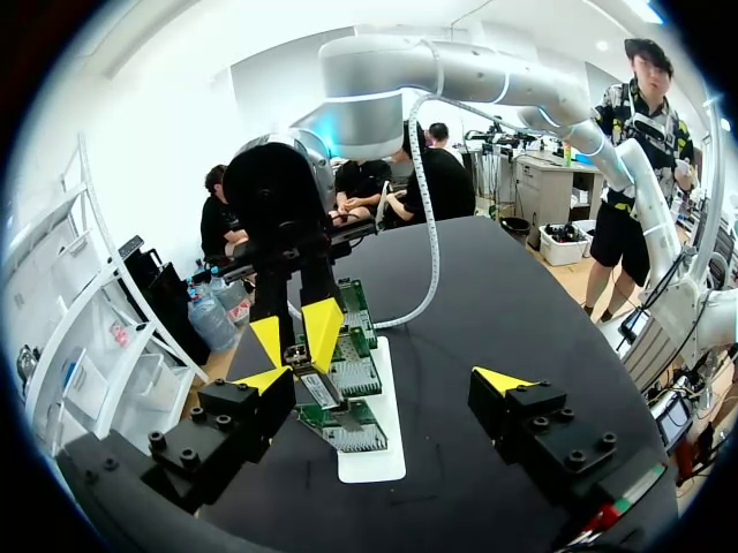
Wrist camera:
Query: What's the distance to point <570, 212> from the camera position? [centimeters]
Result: 165.3 cm.
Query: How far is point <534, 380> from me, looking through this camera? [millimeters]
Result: 272 mm.
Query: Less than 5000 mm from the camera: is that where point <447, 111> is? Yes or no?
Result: Yes.
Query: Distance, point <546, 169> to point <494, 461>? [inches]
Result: 76.4 in.
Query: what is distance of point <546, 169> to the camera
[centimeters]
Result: 138.3 cm.
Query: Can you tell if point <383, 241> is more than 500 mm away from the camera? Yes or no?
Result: Yes.
